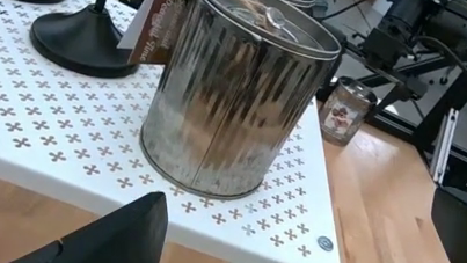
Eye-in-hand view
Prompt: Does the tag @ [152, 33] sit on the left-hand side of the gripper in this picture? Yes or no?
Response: yes

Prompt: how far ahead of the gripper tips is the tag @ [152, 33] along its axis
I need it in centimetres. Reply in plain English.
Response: The fingertips would come level with the tag @ [152, 33] after a forward move of 9.5 cm.

